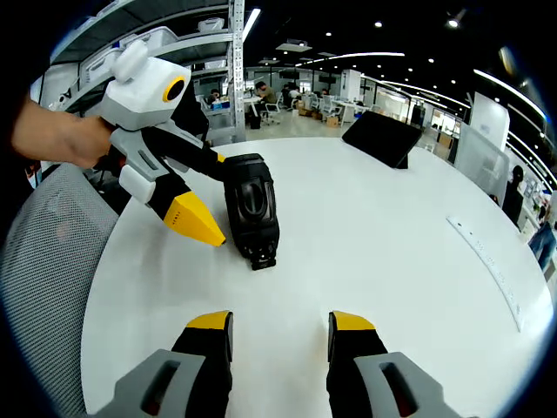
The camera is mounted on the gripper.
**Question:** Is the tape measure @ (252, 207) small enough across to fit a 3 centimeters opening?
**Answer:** No

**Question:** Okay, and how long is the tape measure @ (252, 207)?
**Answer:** 12.5 centimeters

